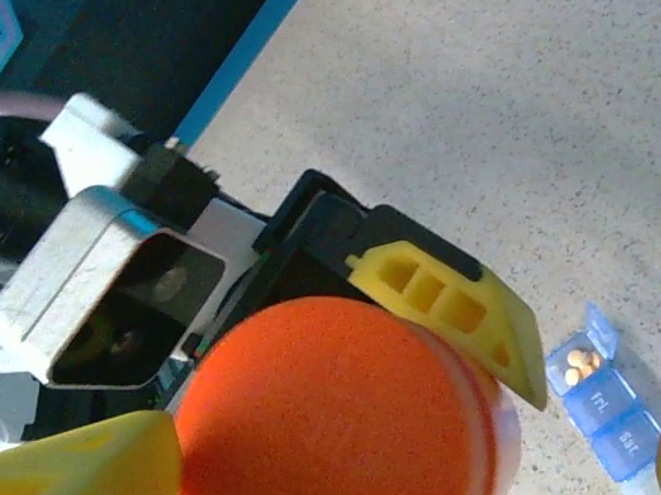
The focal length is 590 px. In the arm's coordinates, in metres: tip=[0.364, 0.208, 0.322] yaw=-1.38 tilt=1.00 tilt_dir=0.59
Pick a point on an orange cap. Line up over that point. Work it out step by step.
Orange cap: pixel (338, 434)
Going straight down, the gripper lands at: (417, 439)
Error right in the image ≈ -0.006 m
Error up in the image ≈ 0.000 m
Image right, in the arm's axes = (cos(yaw), sin(yaw)) = (cos(-1.38), sin(-1.38)) = (0.190, -0.982)
Image up, in the arm's axes = (-sin(yaw), cos(yaw)) = (0.982, 0.190)
Move = error right × image right + error up × image up = -0.006 × (0.190, -0.982) + 0.000 × (0.982, 0.190) = (-0.001, 0.006) m
New position = tip + move = (0.364, 0.208) + (-0.001, 0.006) = (0.363, 0.214) m
Length of the move = √((-0.001)² + 0.006²) = 0.006 m
Lined up before moving (within 0.02 m)? 0.006 < 0.02, so yes
